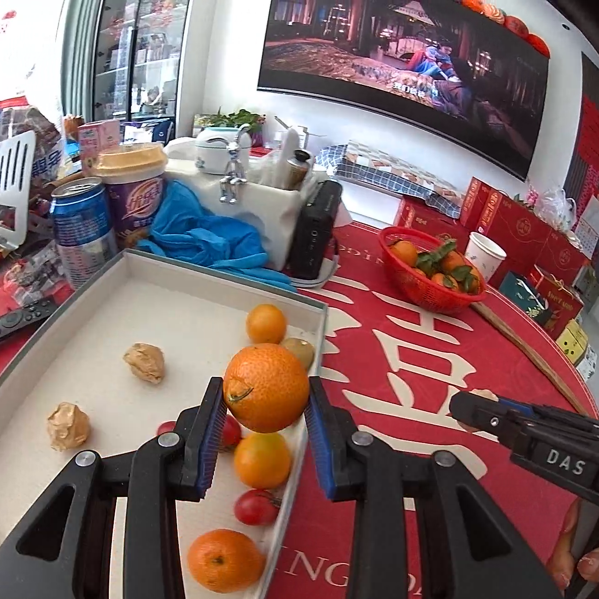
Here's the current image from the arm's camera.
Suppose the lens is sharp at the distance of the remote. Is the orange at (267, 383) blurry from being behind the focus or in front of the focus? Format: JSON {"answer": "in front of the focus"}
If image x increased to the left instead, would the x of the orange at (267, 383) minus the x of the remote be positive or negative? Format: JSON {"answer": "negative"}
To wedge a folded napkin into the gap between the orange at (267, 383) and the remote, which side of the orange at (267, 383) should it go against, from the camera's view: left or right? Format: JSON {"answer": "left"}
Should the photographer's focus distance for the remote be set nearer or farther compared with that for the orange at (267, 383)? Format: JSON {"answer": "farther"}
